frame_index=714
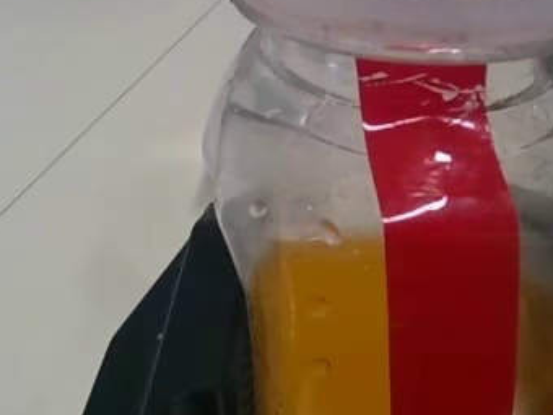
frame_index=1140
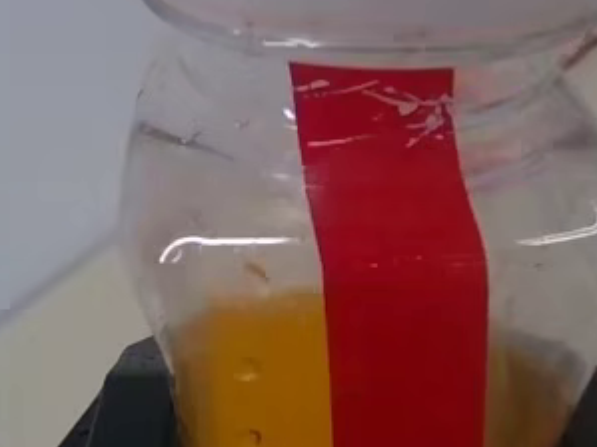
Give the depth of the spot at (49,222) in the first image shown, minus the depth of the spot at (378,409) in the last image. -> 24.0 cm
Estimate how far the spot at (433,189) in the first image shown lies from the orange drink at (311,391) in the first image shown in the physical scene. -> 2.3 cm
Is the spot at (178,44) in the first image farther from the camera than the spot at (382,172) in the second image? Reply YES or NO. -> YES
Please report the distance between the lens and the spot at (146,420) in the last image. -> 6.8 cm
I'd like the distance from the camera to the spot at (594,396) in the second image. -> 7.2 cm
